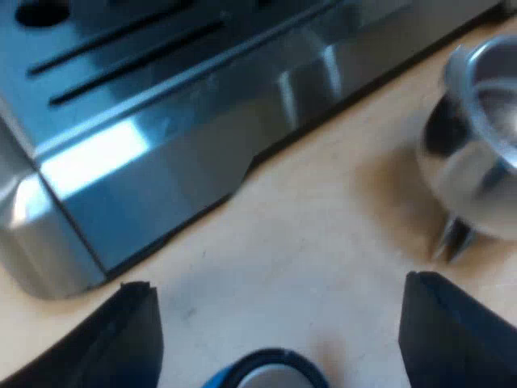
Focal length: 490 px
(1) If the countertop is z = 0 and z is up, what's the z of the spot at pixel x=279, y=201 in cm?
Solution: 0.0 centimeters
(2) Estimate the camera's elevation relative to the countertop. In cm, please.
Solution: 17.4 centimeters
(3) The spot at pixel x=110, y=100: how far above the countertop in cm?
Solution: 5.8 centimeters
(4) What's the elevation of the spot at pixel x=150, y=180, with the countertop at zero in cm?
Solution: 4.3 centimeters
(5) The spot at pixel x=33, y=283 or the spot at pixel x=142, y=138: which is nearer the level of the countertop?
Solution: The spot at pixel x=33, y=283
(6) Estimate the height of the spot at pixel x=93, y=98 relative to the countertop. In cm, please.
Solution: 5.8 centimeters
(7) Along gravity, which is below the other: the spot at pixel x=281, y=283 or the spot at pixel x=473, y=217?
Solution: The spot at pixel x=281, y=283
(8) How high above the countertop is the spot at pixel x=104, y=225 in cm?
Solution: 3.7 centimeters
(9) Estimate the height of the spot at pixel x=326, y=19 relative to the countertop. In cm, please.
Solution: 5.5 centimeters
